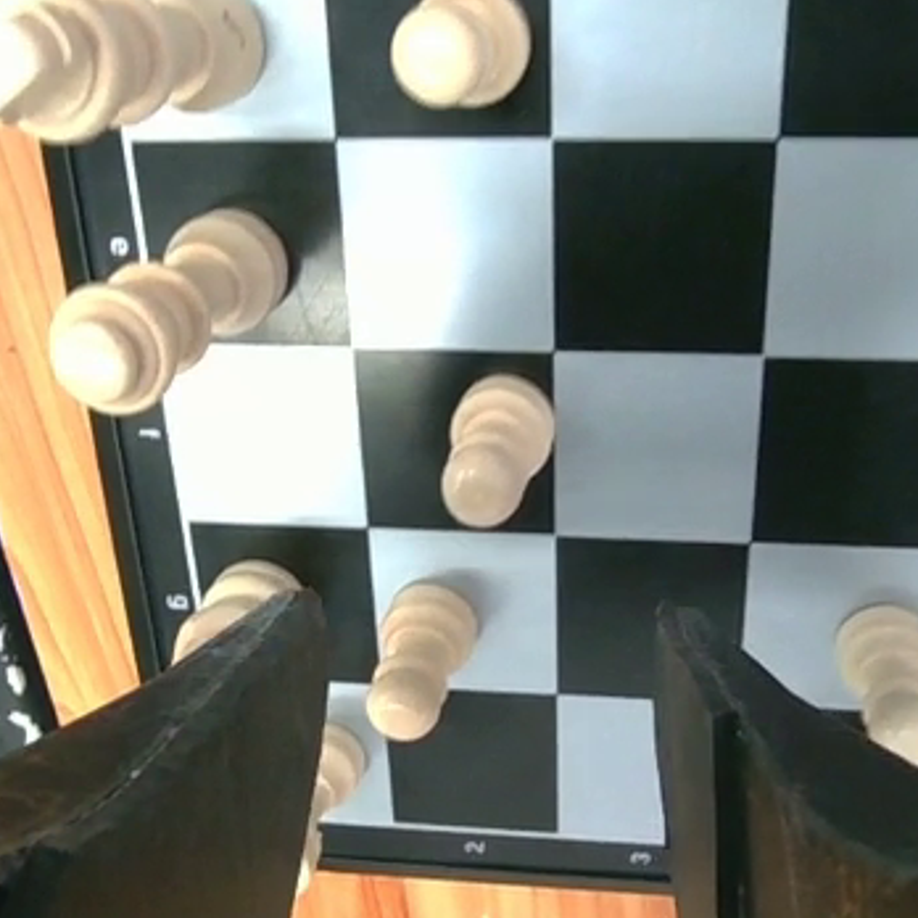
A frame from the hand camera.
From the image, the width of the pale pawn at (141, 320) is estimated at 1.4 cm.
The 3D distance between the board at (808, 228) and the pale pawn at (141, 320) comes to 9.2 cm.
Seen from the camera, the board at (808, 228) lies at a depth of 16.2 cm.
